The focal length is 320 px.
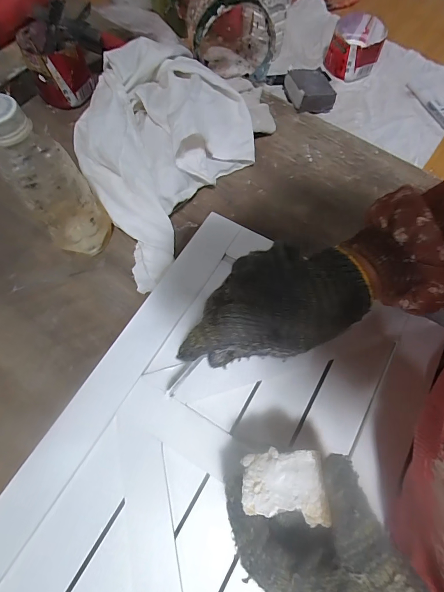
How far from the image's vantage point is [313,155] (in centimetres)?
42.5

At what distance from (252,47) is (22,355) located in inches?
20.40

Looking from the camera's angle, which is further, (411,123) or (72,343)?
(411,123)

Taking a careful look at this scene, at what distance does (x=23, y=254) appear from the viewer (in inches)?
14.48

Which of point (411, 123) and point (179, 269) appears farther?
point (411, 123)

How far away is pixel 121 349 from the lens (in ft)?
1.012

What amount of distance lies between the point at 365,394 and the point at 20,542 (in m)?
0.314

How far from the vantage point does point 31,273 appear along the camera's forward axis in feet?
1.178

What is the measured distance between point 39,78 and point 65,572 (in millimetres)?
544

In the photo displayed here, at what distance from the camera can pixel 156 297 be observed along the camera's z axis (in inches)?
12.74

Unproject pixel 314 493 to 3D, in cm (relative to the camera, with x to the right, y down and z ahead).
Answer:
(5.3, 11.2, 18.3)

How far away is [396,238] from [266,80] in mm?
399

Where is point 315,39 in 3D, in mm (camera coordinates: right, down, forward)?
(160, -441, 554)

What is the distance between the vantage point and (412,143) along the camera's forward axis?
0.456 meters

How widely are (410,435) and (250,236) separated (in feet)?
0.794

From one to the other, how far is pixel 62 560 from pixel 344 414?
260 millimetres

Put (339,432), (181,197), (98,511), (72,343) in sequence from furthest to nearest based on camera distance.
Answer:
(181,197) > (72,343) > (339,432) > (98,511)

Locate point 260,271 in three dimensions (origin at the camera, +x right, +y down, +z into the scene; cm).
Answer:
(2.6, -1.7, 21.5)

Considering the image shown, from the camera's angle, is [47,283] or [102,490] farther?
[47,283]

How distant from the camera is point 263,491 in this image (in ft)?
0.632

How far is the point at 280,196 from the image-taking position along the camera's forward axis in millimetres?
399

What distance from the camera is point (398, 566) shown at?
0.585 ft

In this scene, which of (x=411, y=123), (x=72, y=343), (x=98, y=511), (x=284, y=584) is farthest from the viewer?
(x=411, y=123)
